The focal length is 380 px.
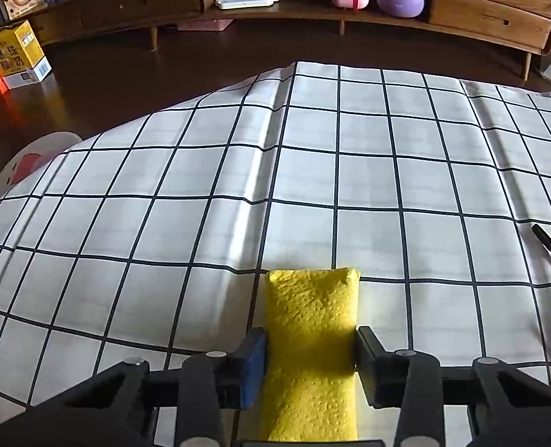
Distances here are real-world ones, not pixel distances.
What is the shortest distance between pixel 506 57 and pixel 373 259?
1.646 m

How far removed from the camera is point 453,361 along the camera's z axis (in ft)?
0.507

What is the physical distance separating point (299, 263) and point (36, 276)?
16.4 cm

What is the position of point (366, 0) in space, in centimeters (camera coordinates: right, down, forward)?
(31.3, -83.3, 118.2)

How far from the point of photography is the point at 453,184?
0.732ft

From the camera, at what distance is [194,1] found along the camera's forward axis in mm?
1251

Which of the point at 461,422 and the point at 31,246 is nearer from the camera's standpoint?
the point at 461,422

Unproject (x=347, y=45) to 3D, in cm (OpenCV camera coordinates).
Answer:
(27.0, -71.5, 135.9)

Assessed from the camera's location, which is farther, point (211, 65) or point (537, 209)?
point (211, 65)

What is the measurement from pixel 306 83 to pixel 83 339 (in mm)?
251

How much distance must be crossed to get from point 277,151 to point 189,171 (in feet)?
0.197

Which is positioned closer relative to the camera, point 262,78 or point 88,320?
point 88,320

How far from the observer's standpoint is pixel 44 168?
266mm

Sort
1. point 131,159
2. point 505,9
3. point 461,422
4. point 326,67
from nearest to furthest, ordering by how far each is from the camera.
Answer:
1. point 461,422
2. point 131,159
3. point 326,67
4. point 505,9

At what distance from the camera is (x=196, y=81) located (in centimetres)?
127.7

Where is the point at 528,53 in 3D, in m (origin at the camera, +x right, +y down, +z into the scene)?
(1.000, -0.717, 1.154)

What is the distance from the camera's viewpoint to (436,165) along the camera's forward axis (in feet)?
0.768

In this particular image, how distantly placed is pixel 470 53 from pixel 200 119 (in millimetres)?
1498

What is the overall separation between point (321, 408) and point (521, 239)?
6.33 inches

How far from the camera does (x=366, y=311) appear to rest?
6.91 inches

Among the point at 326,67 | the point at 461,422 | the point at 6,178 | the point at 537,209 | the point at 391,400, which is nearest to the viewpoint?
the point at 391,400

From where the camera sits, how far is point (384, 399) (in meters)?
0.096

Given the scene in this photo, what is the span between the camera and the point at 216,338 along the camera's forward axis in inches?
6.77
